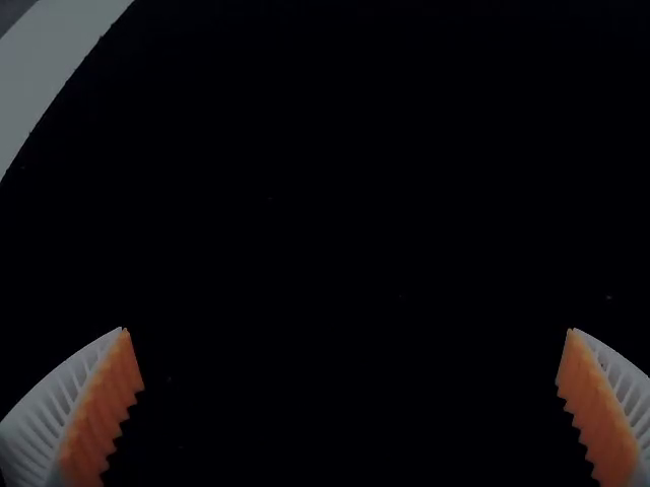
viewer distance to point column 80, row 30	42.1 cm
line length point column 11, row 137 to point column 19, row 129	0.9 cm
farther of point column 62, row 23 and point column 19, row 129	point column 62, row 23
